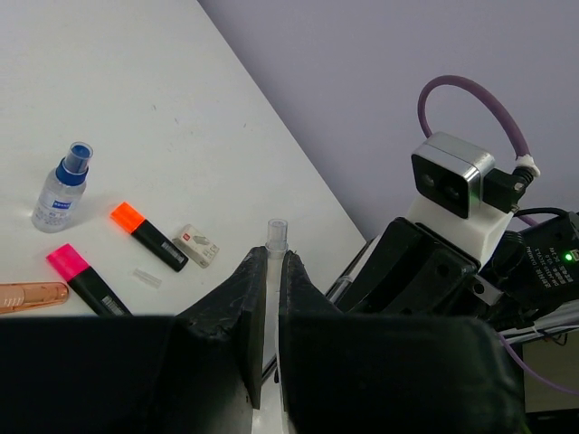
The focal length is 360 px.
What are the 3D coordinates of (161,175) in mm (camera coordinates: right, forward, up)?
(-178, 492, 62)

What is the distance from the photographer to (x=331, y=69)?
715 millimetres

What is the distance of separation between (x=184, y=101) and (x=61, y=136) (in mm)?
219

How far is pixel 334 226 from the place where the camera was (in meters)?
0.717

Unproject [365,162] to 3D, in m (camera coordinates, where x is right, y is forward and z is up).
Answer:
(0.160, 0.751, 0.123)

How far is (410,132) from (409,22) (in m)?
0.192

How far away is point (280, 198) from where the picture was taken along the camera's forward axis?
64.3 cm

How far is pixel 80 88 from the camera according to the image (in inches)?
18.53

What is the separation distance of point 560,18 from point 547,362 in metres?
2.721

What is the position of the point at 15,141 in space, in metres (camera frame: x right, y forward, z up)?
(-0.299, 0.384, 0.086)

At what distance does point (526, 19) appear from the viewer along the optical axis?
0.540 m

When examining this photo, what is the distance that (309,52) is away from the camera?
28.55 inches

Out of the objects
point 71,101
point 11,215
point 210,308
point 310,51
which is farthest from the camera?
point 310,51

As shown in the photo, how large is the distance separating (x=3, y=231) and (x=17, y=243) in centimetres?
1.7

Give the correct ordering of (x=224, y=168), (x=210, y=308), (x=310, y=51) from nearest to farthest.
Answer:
(x=210, y=308) → (x=224, y=168) → (x=310, y=51)

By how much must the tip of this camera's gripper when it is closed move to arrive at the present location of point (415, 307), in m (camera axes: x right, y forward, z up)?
(0.079, 0.056, -0.034)

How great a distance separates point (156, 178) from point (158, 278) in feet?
0.469

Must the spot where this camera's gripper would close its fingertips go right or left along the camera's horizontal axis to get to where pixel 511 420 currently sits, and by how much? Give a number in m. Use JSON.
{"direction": "right", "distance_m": 0.024}

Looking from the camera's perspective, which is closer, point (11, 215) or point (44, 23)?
point (11, 215)

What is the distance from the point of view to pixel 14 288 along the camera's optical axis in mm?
315

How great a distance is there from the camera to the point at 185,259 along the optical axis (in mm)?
444

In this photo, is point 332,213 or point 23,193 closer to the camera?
point 23,193

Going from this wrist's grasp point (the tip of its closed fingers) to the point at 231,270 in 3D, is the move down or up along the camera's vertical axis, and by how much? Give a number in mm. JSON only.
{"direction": "down", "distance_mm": 54}

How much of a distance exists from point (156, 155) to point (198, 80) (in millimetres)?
218

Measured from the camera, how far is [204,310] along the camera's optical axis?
0.084 m

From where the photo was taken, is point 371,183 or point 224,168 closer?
point 224,168

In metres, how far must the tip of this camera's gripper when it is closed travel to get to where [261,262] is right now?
0.024
